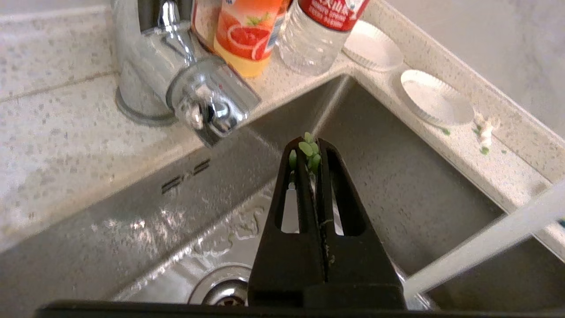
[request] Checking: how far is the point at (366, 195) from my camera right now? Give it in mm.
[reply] Approximately 497 mm.
